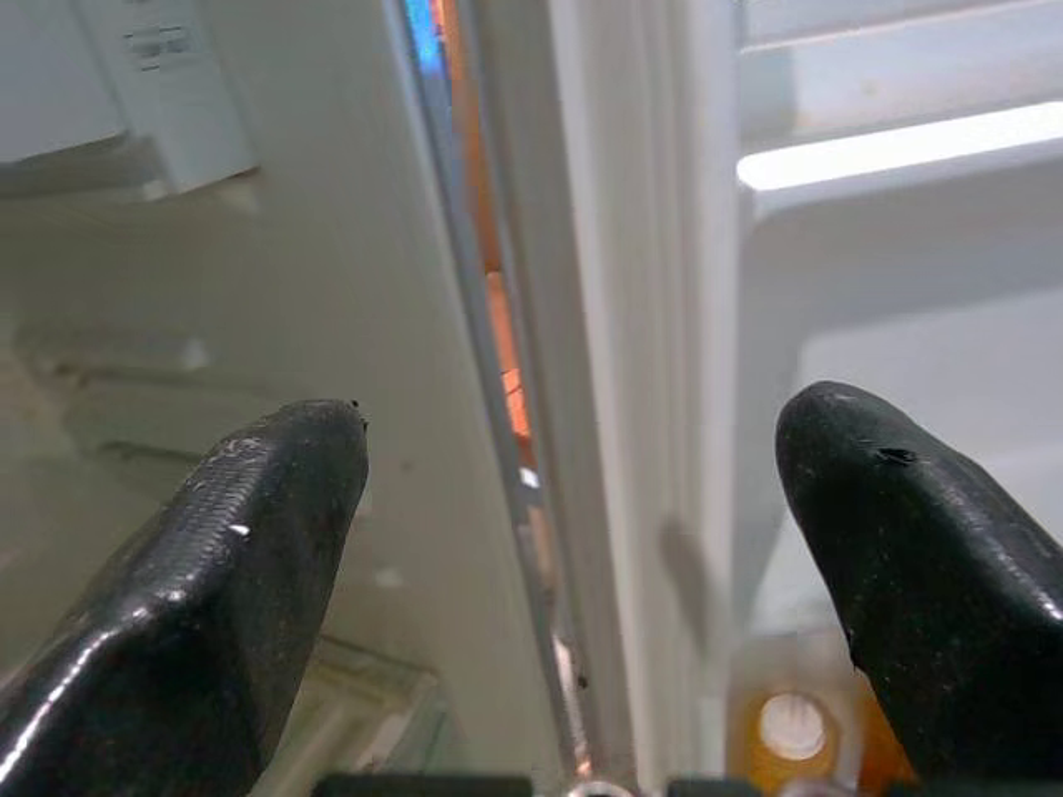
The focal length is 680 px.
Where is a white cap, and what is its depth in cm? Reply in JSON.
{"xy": [791, 729], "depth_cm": 42.6}
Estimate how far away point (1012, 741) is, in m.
0.059
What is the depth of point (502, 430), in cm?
32.4
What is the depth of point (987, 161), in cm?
19.9
